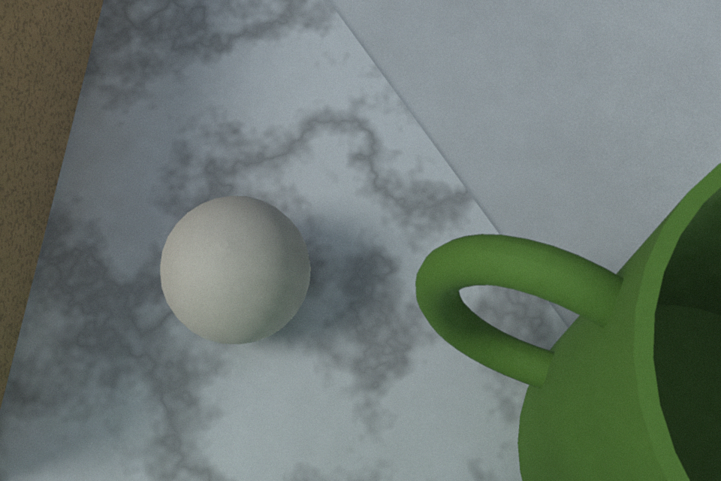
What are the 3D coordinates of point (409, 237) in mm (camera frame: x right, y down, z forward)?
(15, -1, 253)

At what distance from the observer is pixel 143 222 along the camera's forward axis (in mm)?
256

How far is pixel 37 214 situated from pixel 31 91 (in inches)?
1.42

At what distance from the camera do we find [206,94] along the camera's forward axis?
0.271 metres

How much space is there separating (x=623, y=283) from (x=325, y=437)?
0.111 metres

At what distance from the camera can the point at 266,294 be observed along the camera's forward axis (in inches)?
8.36

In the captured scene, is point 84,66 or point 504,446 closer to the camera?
point 504,446

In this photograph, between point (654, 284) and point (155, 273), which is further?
point (155, 273)

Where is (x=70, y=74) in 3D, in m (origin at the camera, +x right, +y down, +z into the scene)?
(-0.090, -0.051, 0.261)

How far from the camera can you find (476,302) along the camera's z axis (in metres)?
0.246

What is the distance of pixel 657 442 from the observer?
4.91 inches

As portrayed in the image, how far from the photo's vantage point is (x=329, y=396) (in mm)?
237

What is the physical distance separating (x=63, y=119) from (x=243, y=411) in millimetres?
106

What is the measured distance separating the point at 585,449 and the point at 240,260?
94 mm

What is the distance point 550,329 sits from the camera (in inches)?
9.55

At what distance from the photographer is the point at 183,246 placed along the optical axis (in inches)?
8.39

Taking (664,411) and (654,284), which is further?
(664,411)
